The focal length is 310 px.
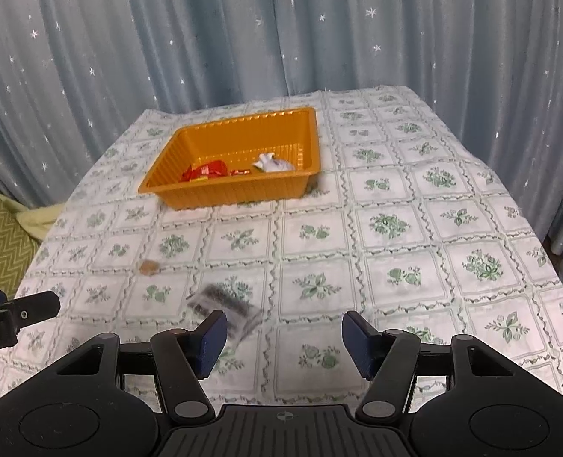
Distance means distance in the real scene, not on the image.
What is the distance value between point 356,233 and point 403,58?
0.620 m

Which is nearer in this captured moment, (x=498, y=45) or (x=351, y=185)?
(x=351, y=185)

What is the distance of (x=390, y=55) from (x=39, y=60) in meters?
1.062

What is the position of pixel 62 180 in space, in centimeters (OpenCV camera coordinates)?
(-88.4, -20.1, 106.4)

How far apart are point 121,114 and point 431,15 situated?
3.246 ft

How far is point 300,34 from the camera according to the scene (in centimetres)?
73.6

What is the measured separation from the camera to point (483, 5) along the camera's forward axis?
1.972 ft

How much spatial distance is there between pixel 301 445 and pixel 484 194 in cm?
48.8

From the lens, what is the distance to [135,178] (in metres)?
0.599

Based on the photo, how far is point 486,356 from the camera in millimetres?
69

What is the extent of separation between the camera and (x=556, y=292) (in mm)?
268

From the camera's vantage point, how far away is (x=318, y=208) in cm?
45.2

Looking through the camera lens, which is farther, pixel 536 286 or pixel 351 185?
pixel 351 185

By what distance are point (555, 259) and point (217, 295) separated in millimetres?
1511

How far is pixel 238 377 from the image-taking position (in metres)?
0.287

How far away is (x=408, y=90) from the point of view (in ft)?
2.455

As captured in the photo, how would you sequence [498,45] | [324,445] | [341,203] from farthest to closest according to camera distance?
[498,45] > [341,203] > [324,445]

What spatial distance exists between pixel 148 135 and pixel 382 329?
0.741 m

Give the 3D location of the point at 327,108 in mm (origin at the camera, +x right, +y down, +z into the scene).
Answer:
(107, -278, 702)

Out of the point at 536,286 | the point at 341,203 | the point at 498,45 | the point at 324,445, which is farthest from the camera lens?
the point at 498,45

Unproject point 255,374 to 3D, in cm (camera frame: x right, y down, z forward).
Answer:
(-2.6, 14.1, 28.7)

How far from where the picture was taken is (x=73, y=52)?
28.29 inches

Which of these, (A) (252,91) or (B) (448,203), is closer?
(B) (448,203)
